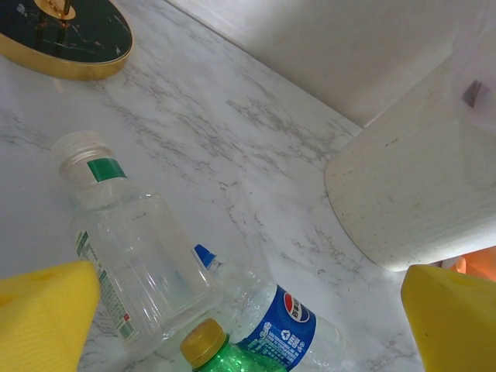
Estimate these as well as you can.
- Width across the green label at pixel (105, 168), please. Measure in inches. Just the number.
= 0.8
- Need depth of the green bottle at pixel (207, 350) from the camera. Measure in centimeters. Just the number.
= 19.5
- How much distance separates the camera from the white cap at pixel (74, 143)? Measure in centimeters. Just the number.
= 22.1
